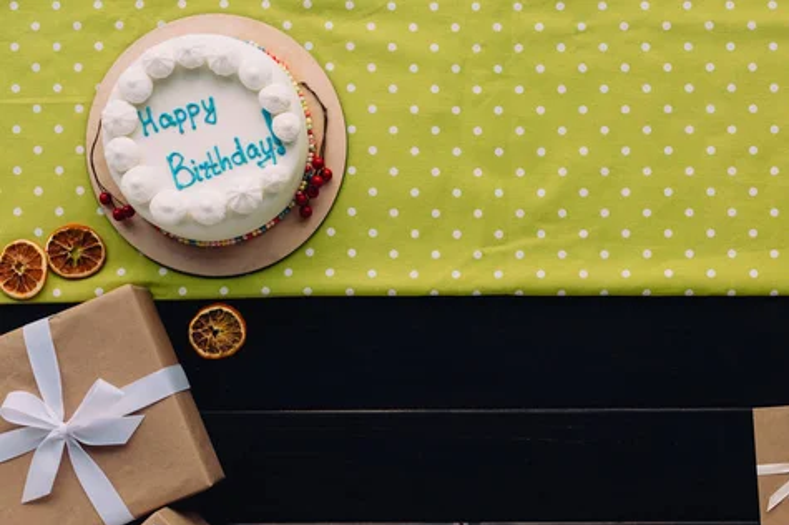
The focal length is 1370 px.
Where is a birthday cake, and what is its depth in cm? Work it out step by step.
Position in the image: (208, 140)
Edge pixels: (125, 70), (304, 213)
Size in pixels = √((304 - 125)² + (213 - 70)²) = 229 px
Physical size ≈ 19.2 cm
Distance from the camera = focal length · physical size / size in pixels = 1370 · 19.2 / 229 = 114.9 cm
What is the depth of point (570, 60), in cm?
121.1
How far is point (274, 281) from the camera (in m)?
1.200
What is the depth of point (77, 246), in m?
1.194
